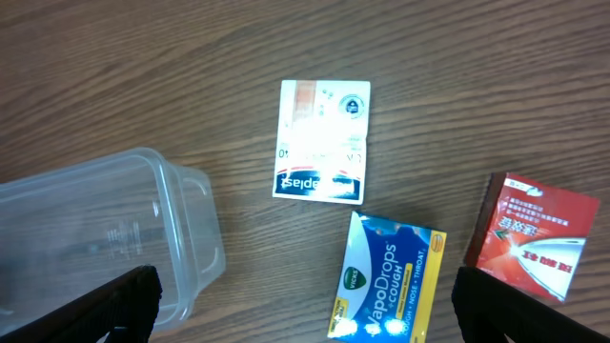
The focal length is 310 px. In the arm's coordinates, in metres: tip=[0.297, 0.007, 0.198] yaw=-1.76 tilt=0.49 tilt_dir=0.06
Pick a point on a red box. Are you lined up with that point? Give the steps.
Red box: at (535, 222)
Where the gripper would land: (331, 216)
Gap right in the image ≈ 0.166 m
Gap up in the image ≈ 0.002 m
Image right, in the arm's axes = (cos(yaw), sin(yaw)) = (cos(-1.76), sin(-1.76)) = (-0.188, -0.982)
Image up, in the arm's axes = (-sin(yaw), cos(yaw)) = (0.982, -0.188)
Move = gap right * image right + gap up * image up = 0.166 * (-0.188, -0.982) + 0.002 * (0.982, -0.188) = (-0.029, -0.163) m
New position = tip + move = (0.297, 0.007) + (-0.029, -0.163) = (0.268, -0.156) m
Length of the move = sqrt((-0.029)^2 + (-0.163)^2) = 0.166 m
Lined up (within 0.02 m)? 0.166 >= 0.02, so no
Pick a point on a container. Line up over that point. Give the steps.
Container: at (107, 215)
Where the gripper would land: (331, 216)
Gap right in the image ≈ -0.248 m
Gap up in the image ≈ -0.005 m
Image right, in the arm's axes = (cos(yaw), sin(yaw)) = (cos(-1.76), sin(-1.76)) = (-0.188, -0.982)
Image up, in the arm's axes = (-sin(yaw), cos(yaw)) = (0.982, -0.188)
Move = gap right * image right + gap up * image up = -0.248 * (-0.188, -0.982) + (-0.005) * (0.982, -0.188) = (0.042, 0.244) m
New position = tip + move = (0.297, 0.007) + (0.042, 0.244) = (0.339, 0.251) m
Length of the move = sqrt(0.042^2 + 0.244^2) = 0.248 m
Lined up before the move (within 0.02 m)? 0.248 >= 0.02, so no
